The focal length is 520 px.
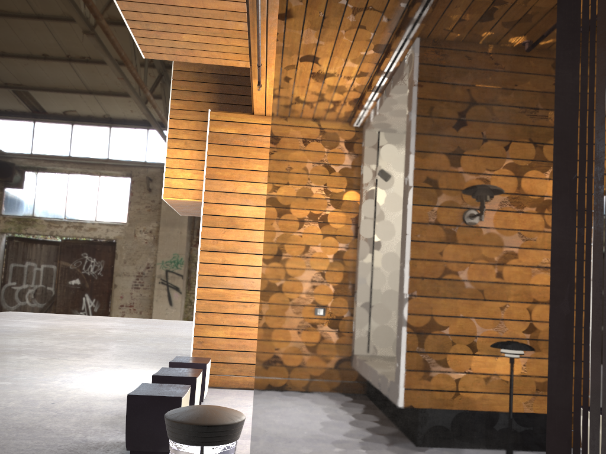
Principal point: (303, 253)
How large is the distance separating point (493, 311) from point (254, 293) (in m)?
4.53

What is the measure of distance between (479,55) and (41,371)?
6.17 meters

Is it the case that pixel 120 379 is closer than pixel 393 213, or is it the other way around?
pixel 393 213

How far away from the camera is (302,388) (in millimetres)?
1317

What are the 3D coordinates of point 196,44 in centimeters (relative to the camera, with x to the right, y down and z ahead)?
(-87, -170, 427)

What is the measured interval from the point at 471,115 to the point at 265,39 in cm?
310

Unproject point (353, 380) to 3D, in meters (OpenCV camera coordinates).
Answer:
(0.13, 0.32, 1.33)

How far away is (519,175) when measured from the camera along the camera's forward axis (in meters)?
1.40

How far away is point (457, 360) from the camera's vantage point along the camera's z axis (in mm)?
1353

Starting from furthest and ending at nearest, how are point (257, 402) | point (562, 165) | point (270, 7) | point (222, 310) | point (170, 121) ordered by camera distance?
point (170, 121)
point (222, 310)
point (270, 7)
point (562, 165)
point (257, 402)

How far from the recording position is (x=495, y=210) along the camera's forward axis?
54.6 inches

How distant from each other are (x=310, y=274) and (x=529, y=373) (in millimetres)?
627

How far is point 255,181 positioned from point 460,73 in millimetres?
4567

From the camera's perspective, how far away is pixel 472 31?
1.42 metres

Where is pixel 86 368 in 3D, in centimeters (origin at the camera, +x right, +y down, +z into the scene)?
(-268, 143, 649)

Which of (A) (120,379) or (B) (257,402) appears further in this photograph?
(A) (120,379)

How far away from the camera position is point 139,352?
824 cm

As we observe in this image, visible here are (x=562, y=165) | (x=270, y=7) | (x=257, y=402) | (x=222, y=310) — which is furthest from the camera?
(x=222, y=310)

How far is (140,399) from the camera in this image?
131 inches

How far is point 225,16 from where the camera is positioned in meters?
3.81

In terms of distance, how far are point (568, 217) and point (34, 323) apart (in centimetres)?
1293

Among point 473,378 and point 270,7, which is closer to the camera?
point 473,378

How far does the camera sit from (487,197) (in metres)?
1.39
